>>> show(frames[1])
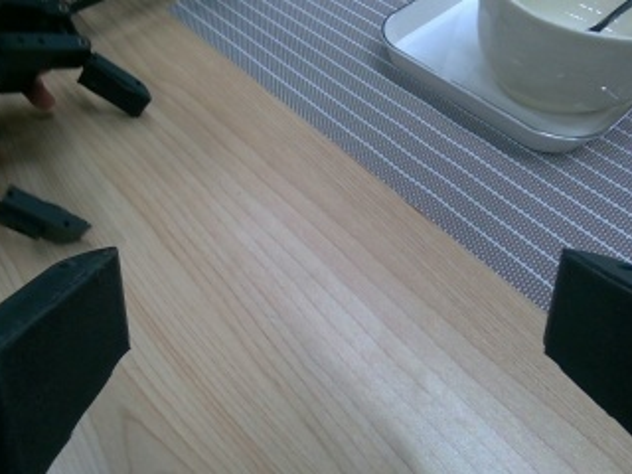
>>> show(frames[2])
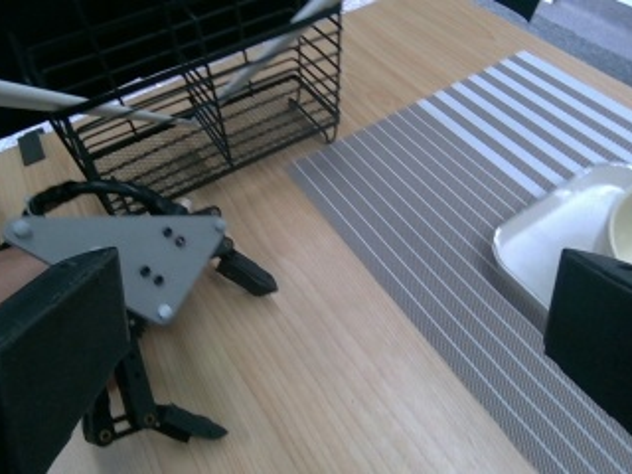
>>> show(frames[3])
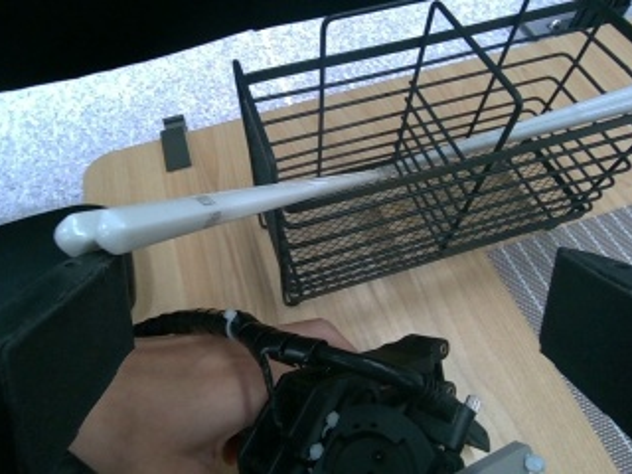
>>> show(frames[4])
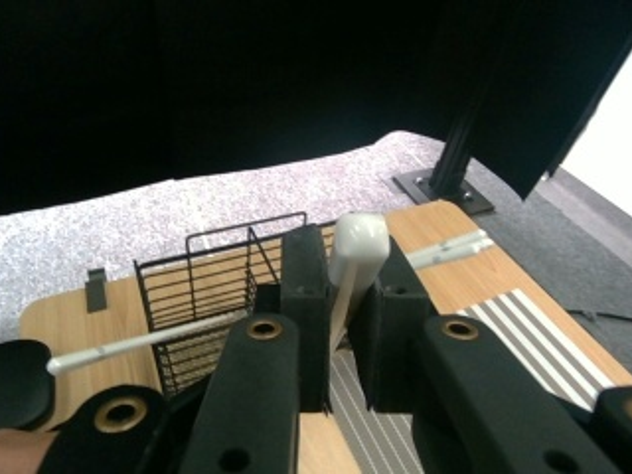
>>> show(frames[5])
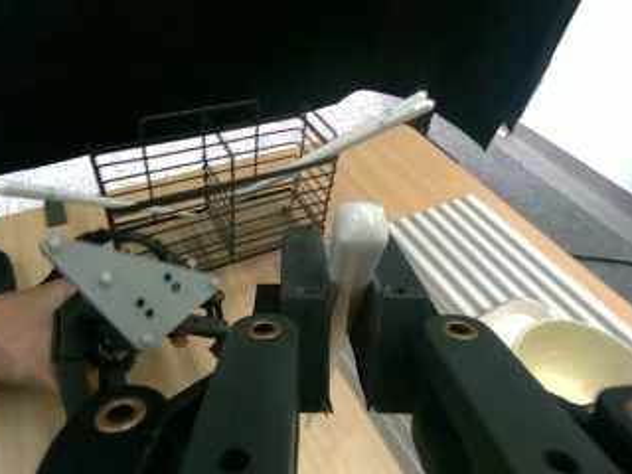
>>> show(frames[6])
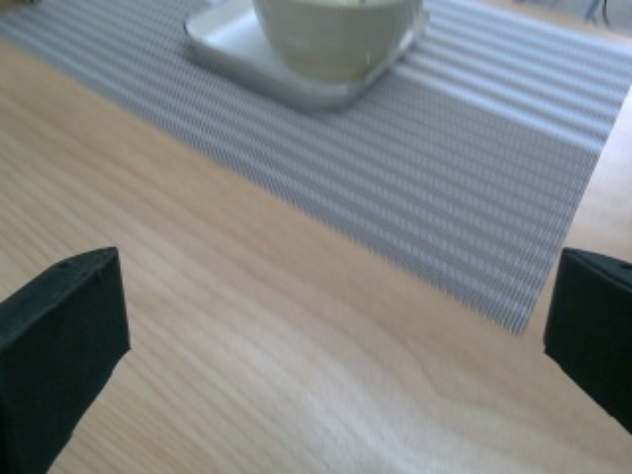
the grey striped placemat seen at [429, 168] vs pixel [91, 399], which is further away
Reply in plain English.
Farther: the grey striped placemat seen at [429, 168]
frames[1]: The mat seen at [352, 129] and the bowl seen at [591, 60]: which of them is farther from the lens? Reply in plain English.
The mat lies farther out.
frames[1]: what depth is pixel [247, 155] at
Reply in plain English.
Around 0.251 m.
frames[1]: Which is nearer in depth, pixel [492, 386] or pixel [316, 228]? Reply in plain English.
Pixel [492, 386].
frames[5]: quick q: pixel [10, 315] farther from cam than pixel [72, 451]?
Yes.
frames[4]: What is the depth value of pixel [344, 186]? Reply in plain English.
It's 1.728 m away.
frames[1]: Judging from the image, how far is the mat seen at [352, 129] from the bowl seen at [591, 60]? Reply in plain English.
I'd say 0.120 m.
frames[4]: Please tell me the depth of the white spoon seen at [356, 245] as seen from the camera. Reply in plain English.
Around 0.077 m.
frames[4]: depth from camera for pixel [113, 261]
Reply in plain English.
Roughly 1.325 m.
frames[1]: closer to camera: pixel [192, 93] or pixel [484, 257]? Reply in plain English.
Looks like pixel [484, 257].
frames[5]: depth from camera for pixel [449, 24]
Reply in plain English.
It's roughly 1.403 m from the lens.
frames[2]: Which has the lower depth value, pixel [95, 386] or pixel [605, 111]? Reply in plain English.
The nearer one is pixel [95, 386].
